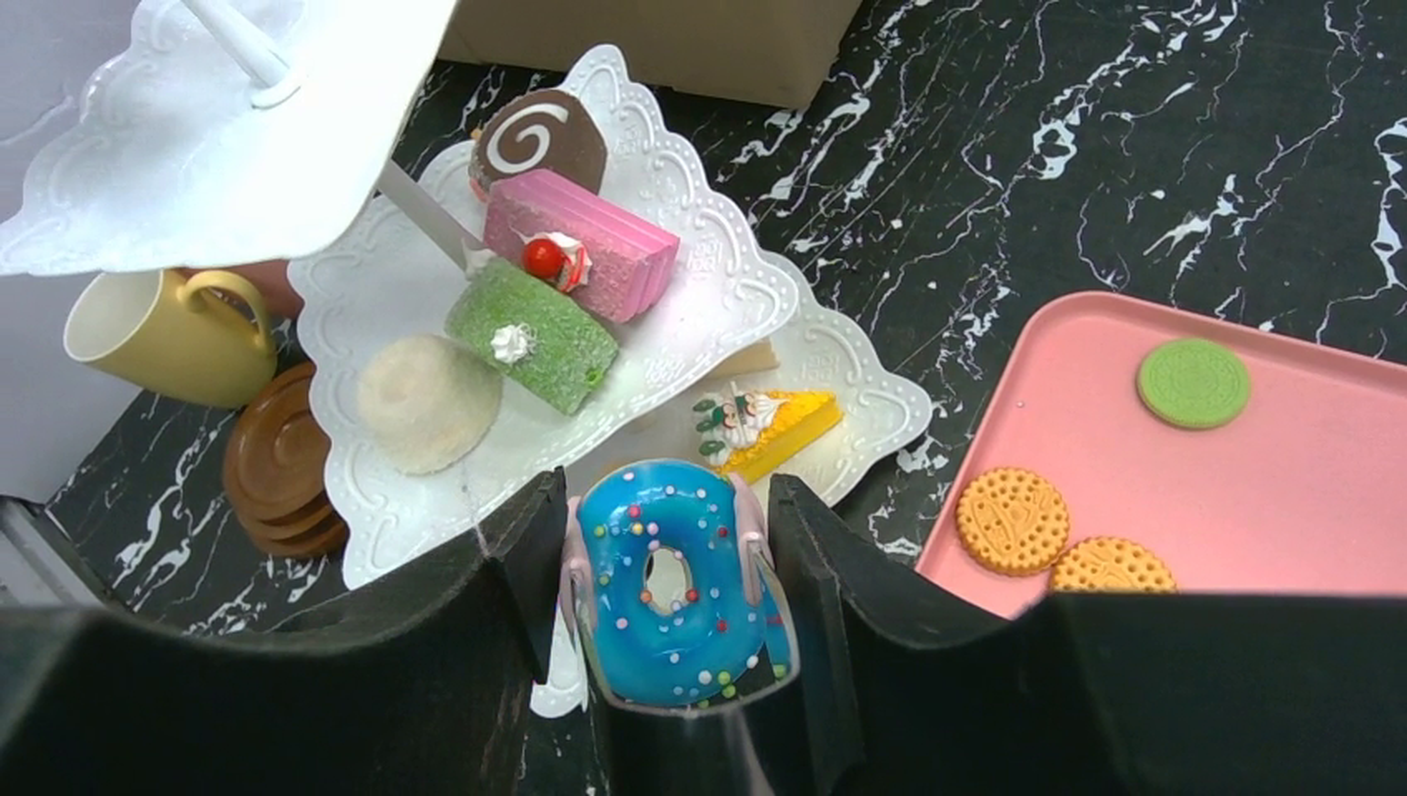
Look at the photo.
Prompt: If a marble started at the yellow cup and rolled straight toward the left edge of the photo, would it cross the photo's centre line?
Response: No

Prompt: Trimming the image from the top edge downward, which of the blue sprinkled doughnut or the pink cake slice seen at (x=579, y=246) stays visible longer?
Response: The blue sprinkled doughnut

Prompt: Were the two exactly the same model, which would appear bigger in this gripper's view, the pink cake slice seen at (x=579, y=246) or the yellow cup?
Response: The pink cake slice

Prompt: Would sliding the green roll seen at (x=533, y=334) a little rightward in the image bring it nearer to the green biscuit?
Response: Yes

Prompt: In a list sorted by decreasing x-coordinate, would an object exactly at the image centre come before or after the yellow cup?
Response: Before

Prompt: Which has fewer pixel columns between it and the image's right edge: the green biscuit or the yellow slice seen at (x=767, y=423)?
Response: The green biscuit

